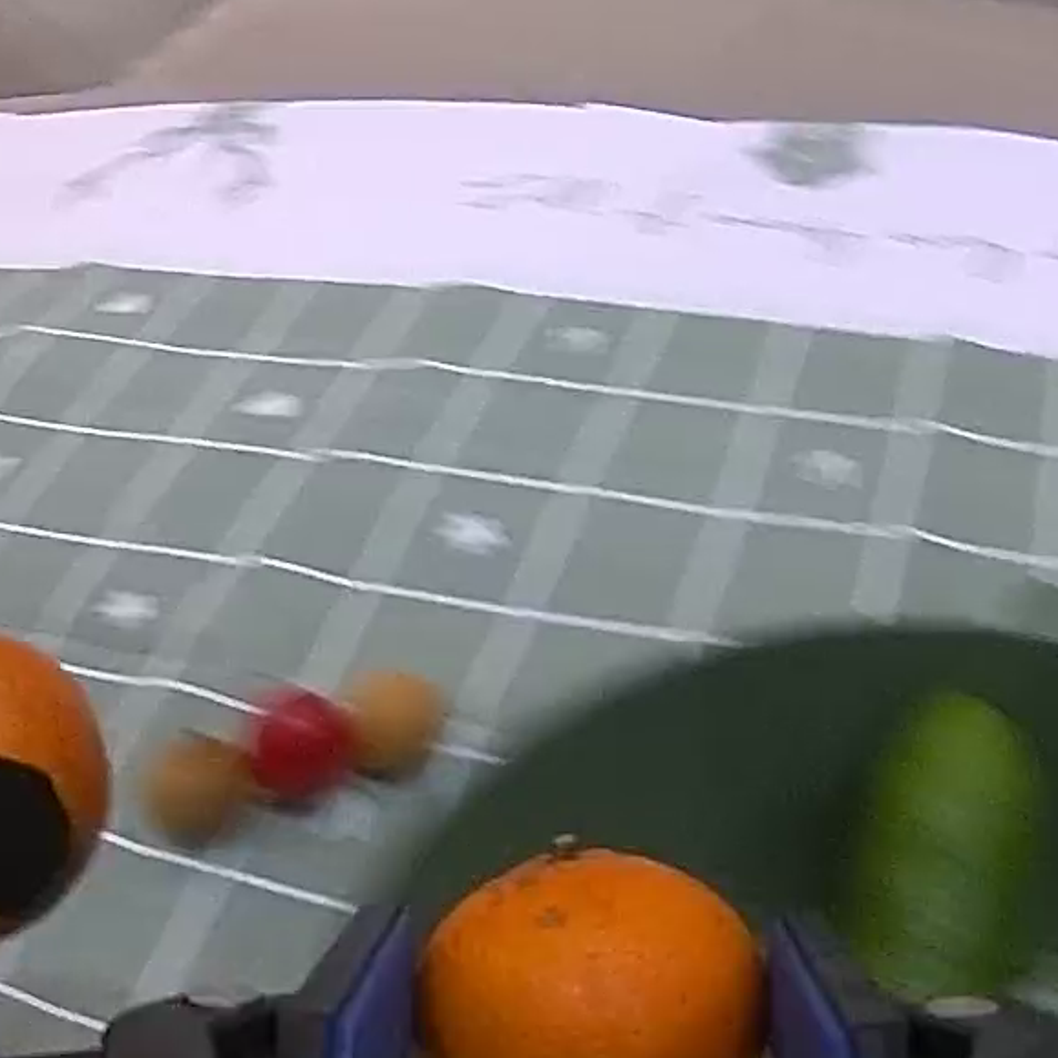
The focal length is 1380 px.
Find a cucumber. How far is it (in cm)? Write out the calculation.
Pixel: (947, 839)
Edge pixels: (856, 841), (1035, 856)
Size in pixels = sqrt((1035 - 856)^2 + (856 - 841)^2) = 180 px
Physical size ≈ 3.4 cm
Distance from the camera = focal length * physical size / size in pixels = 1380 * 3.4 / 180 = 26.1 cm
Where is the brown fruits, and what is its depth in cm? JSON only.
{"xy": [201, 788], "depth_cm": 32.6}
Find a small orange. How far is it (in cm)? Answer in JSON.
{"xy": [594, 998], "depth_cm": 13.1}
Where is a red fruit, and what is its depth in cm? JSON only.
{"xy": [302, 742], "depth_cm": 33.1}
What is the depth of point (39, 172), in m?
0.618
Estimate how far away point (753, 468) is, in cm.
41.2
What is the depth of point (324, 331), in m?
0.487
